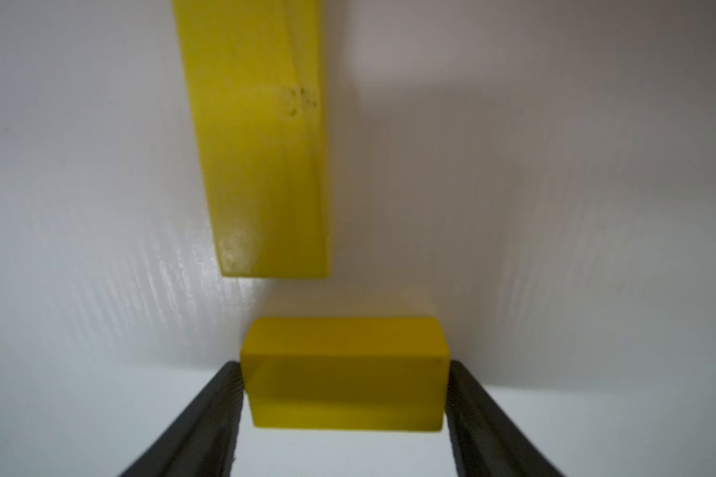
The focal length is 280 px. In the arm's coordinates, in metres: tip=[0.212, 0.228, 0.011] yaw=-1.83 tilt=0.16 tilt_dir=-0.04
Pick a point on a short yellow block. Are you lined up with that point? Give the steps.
Short yellow block: pixel (344, 392)
Where the gripper would land: (337, 384)
Gap right in the picture ≈ 0.002 m
Gap up in the picture ≈ 0.007 m (measured in the arm's xy plane; from this camera angle, the point appears below the landing spot)
Picture right, in the arm's axes = (cos(yaw), sin(yaw)) = (cos(-1.83), sin(-1.83)) = (-0.256, -0.967)
Picture up, in the arm's axes = (-sin(yaw), cos(yaw)) = (0.967, -0.256)
Move = gap right * picture right + gap up * picture up = 0.002 * (-0.256, -0.967) + 0.007 * (0.967, -0.256) = (0.006, -0.004) m
New position = tip + move = (0.212, 0.228) + (0.006, -0.004) = (0.218, 0.224) m
Distance to move = sqrt(0.006^2 + (-0.004)^2) = 0.007 m
Lined up (within 0.02 m)? 0.007 < 0.02, so yes
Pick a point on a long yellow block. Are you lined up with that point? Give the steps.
Long yellow block: pixel (259, 126)
Where the gripper would land: (337, 384)
Gap right in the picture ≈ -0.018 m
Gap up in the picture ≈ 0.077 m
Picture right, in the arm's axes = (cos(yaw), sin(yaw)) = (cos(-1.83), sin(-1.83)) = (-0.256, -0.967)
Picture up, in the arm's axes = (-sin(yaw), cos(yaw)) = (0.967, -0.256)
Move = gap right * picture right + gap up * picture up = -0.018 * (-0.256, -0.967) + 0.077 * (0.967, -0.256) = (0.079, -0.002) m
New position = tip + move = (0.212, 0.228) + (0.079, -0.002) = (0.291, 0.226) m
Distance to move = sqrt(0.079^2 + (-0.002)^2) = 0.079 m
Lined up (within 0.02 m)? 0.079 >= 0.02, so no
